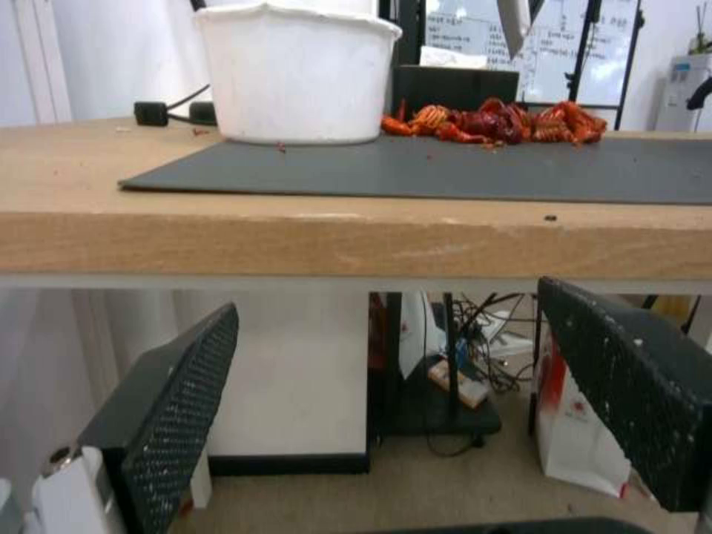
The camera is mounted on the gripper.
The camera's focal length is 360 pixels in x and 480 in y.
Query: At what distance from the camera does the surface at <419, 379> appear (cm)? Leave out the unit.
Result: 127.7
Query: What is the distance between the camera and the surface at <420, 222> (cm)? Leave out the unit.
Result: 16.7
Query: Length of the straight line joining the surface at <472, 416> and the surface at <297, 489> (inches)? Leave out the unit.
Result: 22.3
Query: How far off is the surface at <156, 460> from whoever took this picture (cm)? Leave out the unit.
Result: 7.1
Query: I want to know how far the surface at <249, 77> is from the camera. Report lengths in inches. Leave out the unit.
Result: 13.1
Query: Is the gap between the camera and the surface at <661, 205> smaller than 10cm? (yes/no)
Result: no
